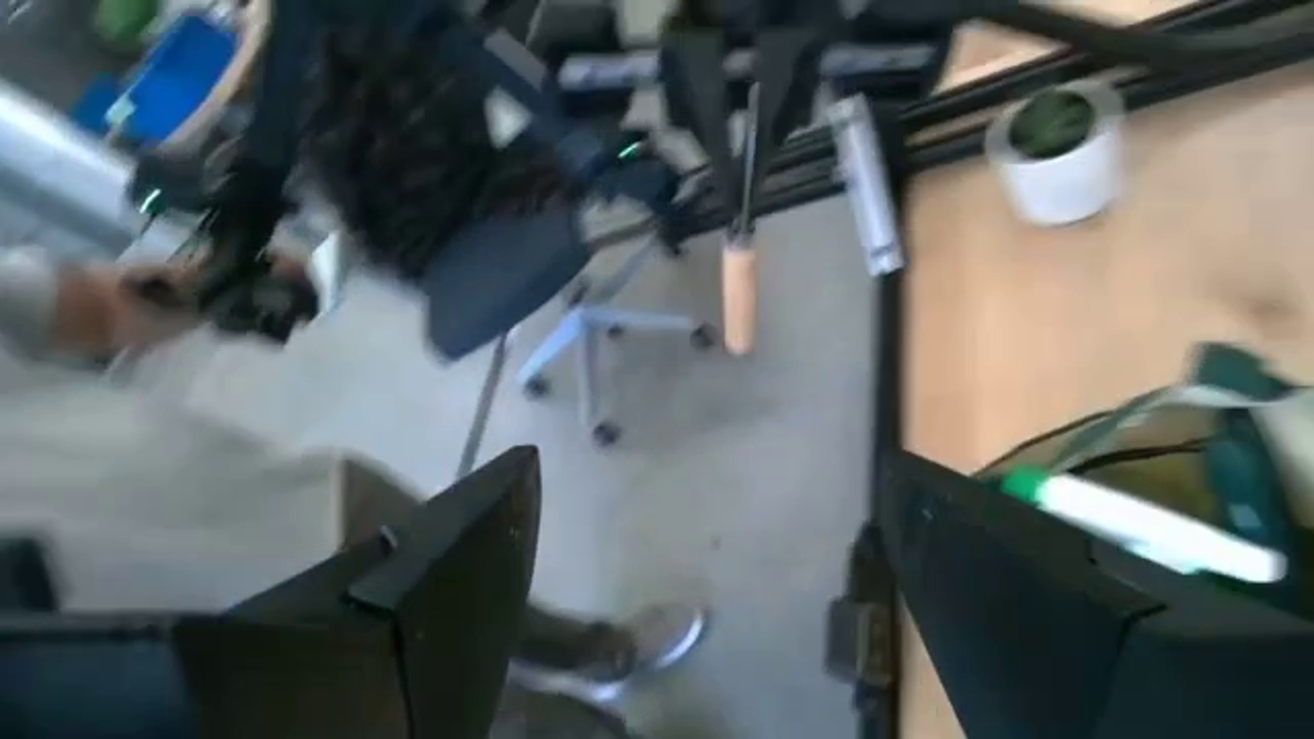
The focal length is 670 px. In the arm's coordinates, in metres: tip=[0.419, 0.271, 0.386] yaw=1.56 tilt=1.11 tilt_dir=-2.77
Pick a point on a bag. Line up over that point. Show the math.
Bag: pixel (1202, 448)
Going straight down, the gripper lands at: (1101, 731)
Offset right in the picture: about 0.089 m
Offset up in the picture: about 0.091 m
Picture right, in the arm's axes = (cos(yaw), sin(yaw)) = (cos(1.56), sin(1.56)) = (0.011, 1.000)
Picture up, in the arm's axes = (-sin(yaw), cos(yaw)) = (-1.000, 0.011)
Move = offset right * picture right + offset up * picture up = 0.089 * (0.011, 1.000) + 0.091 * (-1.000, 0.011) = (-0.090, 0.090) m
New position = tip + move = (0.419, 0.271) + (-0.090, 0.090) = (0.329, 0.361) m
Length of the move = sqrt((-0.090)^2 + 0.090^2) = 0.127 m
Already lined up (within 0.02 m)? 0.127 >= 0.02, so no
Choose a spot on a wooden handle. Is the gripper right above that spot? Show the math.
Wooden handle: pixel (736, 255)
Going straight down, the gripper lands at: (1101, 731)
Offset right in the picture: about -0.056 m
Offset up in the picture: about 0.182 m
Picture right, in the arm's axes = (cos(yaw), sin(yaw)) = (cos(1.56), sin(1.56)) = (0.011, 1.000)
Picture up, in the arm's axes = (-sin(yaw), cos(yaw)) = (-1.000, 0.011)
Move = offset right * picture right + offset up * picture up = -0.056 * (0.011, 1.000) + 0.182 * (-1.000, 0.011) = (-0.183, -0.054) m
New position = tip + move = (0.419, 0.271) + (-0.183, -0.054) = (0.236, 0.217) m
Length of the move = sqrt((-0.183)^2 + (-0.054)^2) = 0.191 m
Lined up (within 0.02 m)? 0.191 >= 0.02, so no
